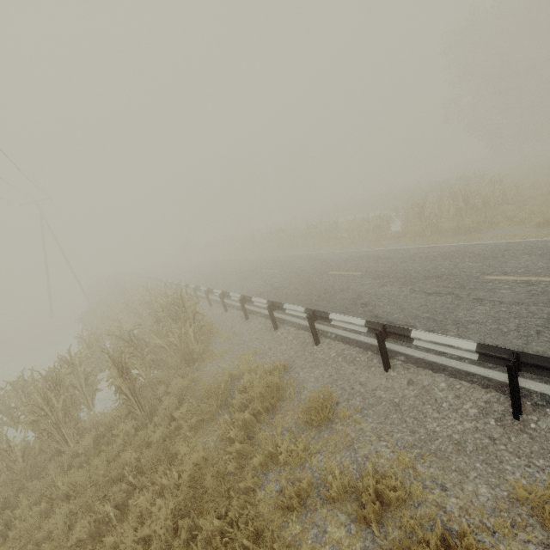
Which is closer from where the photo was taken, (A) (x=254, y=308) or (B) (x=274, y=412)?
(B) (x=274, y=412)

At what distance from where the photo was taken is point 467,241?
11438mm

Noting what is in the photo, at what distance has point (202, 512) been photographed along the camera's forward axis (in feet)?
13.3

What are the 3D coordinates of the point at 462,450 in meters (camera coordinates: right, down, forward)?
(2.44, 2.28, 3.57)

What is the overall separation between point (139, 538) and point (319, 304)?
22.5 feet

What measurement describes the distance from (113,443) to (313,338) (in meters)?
4.92

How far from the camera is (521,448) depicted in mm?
3391

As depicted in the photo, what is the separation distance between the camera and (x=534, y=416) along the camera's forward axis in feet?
12.1

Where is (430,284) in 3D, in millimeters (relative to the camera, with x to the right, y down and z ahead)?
(4446, 283, 7883)

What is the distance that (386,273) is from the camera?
9.83m

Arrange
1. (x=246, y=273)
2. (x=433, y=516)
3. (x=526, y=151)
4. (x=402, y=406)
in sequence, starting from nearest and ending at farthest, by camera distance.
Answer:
(x=433, y=516)
(x=402, y=406)
(x=246, y=273)
(x=526, y=151)

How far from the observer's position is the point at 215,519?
3.46m

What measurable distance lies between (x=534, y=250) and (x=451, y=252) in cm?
232

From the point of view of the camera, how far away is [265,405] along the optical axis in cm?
529

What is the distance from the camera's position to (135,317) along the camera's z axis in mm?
12844

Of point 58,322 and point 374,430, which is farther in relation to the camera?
point 58,322

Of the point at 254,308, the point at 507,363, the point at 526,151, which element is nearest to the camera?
the point at 507,363

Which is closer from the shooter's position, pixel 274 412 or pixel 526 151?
pixel 274 412
